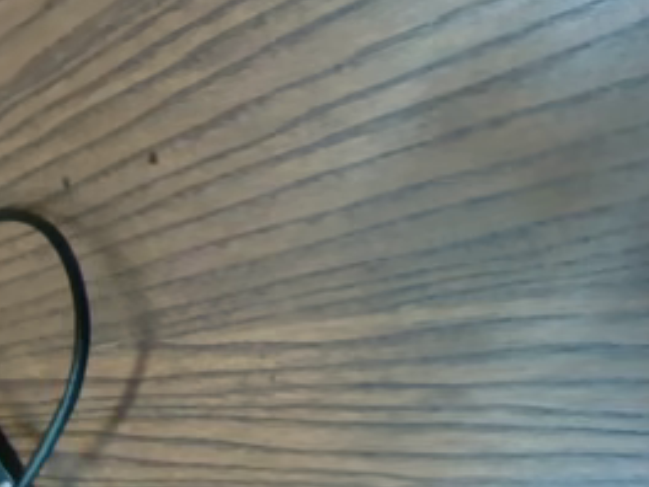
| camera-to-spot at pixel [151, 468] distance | 28 cm. |
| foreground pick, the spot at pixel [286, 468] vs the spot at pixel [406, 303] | The spot at pixel [406, 303]. |
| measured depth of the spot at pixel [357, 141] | 21 cm. |
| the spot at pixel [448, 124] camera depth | 20 cm. |
